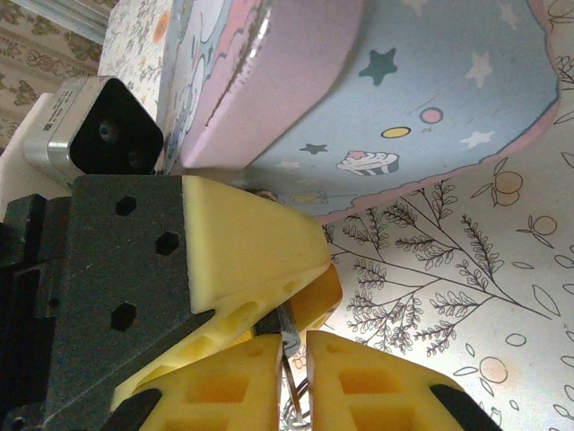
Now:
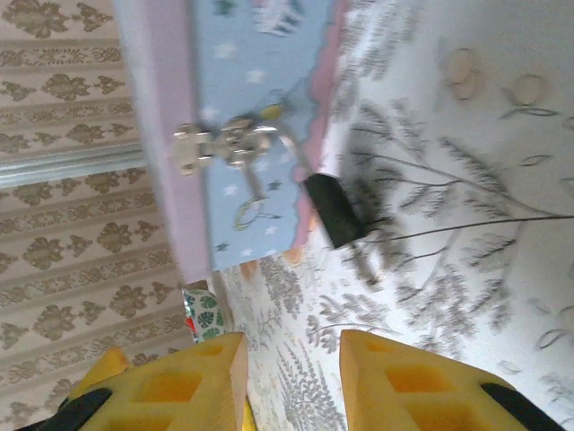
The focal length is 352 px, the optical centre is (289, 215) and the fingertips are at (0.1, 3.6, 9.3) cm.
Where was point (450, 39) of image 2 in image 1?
[513, 163]
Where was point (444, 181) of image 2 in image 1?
[448, 244]
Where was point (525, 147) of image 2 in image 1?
[521, 255]
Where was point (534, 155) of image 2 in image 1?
[524, 262]
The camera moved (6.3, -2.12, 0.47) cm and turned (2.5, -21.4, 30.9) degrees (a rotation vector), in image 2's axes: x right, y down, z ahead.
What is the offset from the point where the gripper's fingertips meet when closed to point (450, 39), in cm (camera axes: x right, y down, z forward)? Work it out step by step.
Same point in image 1: (513, 163)
Lens distortion: small
With the camera's turn undone = (513, 163) rotated by (-2.5, 21.4, -30.9) degrees = (666, -27)
Parallax in x = 666 - 450 = 216 px
Pixels from centre = 666 - 289 = 377 px
Depth = (focal length * move right - pixels from centre * move ahead) / parallax = (352 * 6.3 - 377 * 0.47) / 216 = (2217.6 - 177.19) / 216 = 2040.41 / 216 = 9.4 cm
Right of the camera = (x - centre x) * depth / focal length = (450 - 289) * 9.4 / 352 = 4.3 cm
Down from the camera = (y - centre y) * depth / focal length = (39 - 215) * 9.4 / 352 = -4.7 cm
Offset = (right, down, depth) - fingertips = (4.3, -4.7, 9.4) - (0.1, 3.6, 9.3) = (4.2, -8.3, 0.1) cm
Between the fingers? no
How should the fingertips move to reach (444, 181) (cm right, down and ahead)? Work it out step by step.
Same point in image 1: (448, 244)
Lens distortion: small
With the camera's turn undone = (448, 244) rotated by (-2.5, 21.4, -30.9) degrees = (636, 116)
Parallax in x = 636 - 444 = 192 px
Pixels from centre = 636 - 289 = 347 px
Depth = (focal length * move right - pixels from centre * move ahead) / parallax = (352 * 6.3 - 347 * 0.47) / 192 = (2217.6 - 163.09) / 192 = 2054.51 / 192 = 10.7 cm
Right of the camera = (x - centre x) * depth / focal length = (444 - 289) * 10.7 / 352 = 4.7 cm
Down from the camera = (y - centre y) * depth / focal length = (181 - 215) * 10.7 / 352 = -1.0 cm
Offset = (right, down, depth) - fingertips = (4.7, -1.0, 10.7) - (0.1, 3.6, 9.3) = (4.6, -4.6, 1.4) cm
Between the fingers? no
